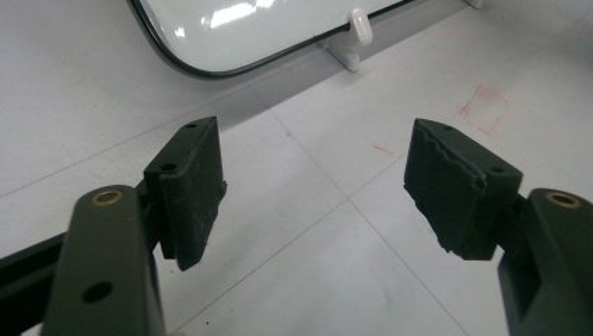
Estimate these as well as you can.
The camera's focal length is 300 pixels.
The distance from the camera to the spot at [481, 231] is 7.9cm.
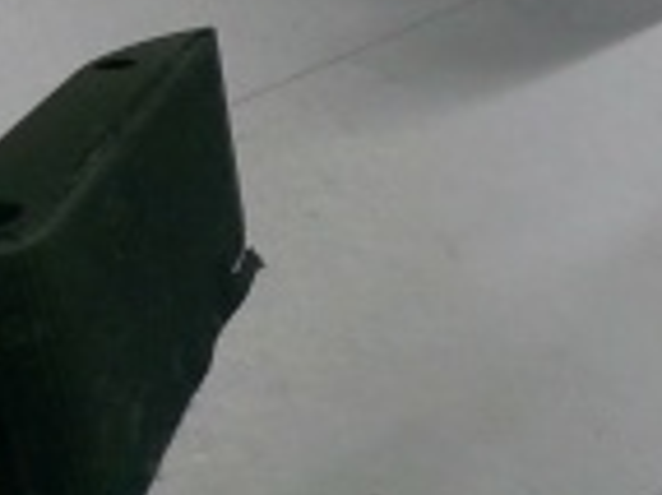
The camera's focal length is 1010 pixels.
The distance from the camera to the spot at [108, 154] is 8.4cm.
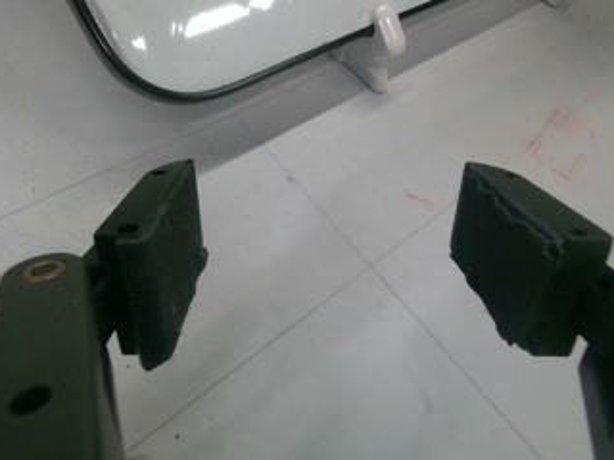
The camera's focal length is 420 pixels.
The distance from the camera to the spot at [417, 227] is 17.6cm.
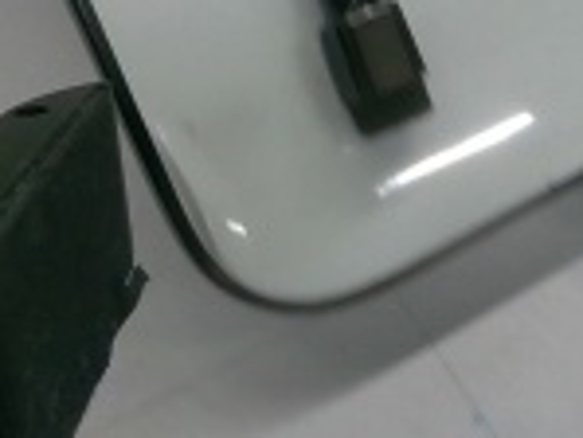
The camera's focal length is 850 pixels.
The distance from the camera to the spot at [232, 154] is 17.3cm.
